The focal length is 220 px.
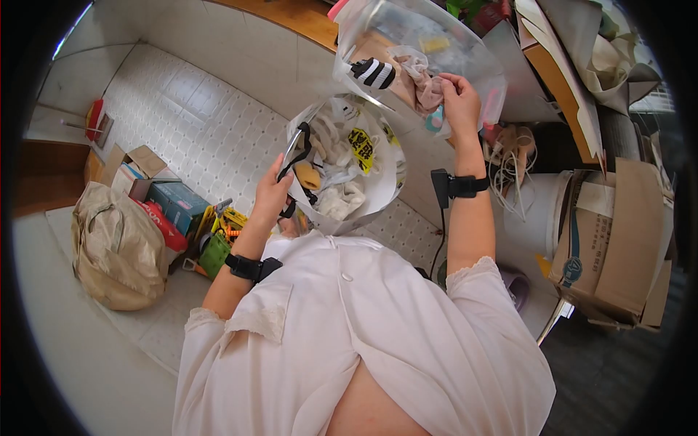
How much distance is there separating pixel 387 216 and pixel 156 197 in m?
1.435

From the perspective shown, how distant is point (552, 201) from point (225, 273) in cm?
74.6

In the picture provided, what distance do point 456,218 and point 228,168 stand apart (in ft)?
4.329

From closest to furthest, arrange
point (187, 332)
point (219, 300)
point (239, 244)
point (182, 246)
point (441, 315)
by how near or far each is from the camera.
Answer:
point (441, 315) → point (187, 332) → point (219, 300) → point (239, 244) → point (182, 246)

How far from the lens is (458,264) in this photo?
0.348 metres

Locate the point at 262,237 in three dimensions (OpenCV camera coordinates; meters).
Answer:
(-0.159, 0.033, 0.366)

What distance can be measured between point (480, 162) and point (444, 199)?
0.319 ft

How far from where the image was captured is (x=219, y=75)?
1.023m

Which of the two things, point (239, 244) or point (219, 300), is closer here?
point (219, 300)

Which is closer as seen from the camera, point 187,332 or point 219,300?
point 187,332

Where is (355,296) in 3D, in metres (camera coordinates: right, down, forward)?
(0.002, 0.087, 0.236)

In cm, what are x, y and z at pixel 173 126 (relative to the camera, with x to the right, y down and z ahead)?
(-125.4, -63.6, 107.2)

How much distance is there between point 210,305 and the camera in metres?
0.299

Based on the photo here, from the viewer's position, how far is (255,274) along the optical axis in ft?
1.181

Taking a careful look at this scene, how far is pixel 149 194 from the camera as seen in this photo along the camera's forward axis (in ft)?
2.622

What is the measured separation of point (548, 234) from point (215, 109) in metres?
1.774

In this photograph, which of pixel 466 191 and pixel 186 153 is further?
pixel 186 153

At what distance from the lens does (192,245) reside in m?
1.008

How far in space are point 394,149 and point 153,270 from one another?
0.861 metres

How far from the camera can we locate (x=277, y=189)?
38.9 cm

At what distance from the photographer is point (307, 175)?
2.053ft

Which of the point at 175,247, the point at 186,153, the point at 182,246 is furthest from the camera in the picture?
the point at 186,153

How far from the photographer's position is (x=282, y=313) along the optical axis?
0.694 feet
